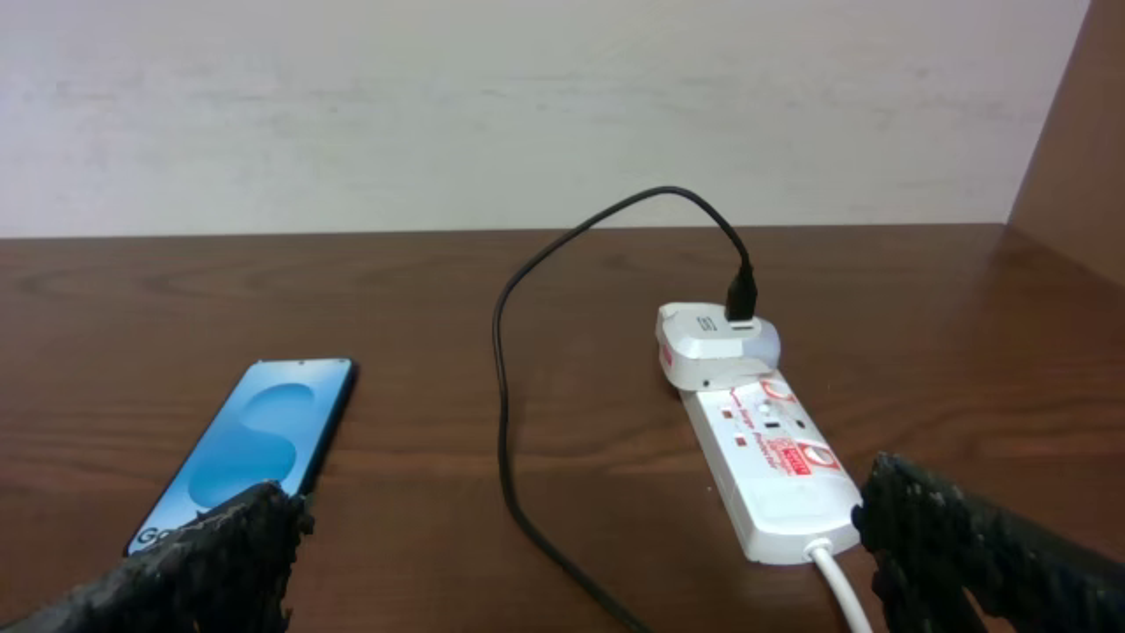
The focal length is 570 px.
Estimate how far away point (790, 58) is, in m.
0.54
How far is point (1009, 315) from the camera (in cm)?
46.4
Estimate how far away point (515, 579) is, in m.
0.26
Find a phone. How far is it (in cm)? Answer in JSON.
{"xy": [268, 436], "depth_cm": 33.4}
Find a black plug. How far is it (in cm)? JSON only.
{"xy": [744, 289], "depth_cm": 34.2}
